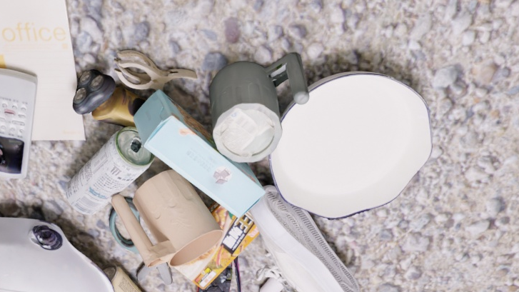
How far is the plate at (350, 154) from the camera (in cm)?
82.5
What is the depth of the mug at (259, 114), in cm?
76.9
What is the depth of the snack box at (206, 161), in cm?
79.6
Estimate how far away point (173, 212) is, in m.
0.808
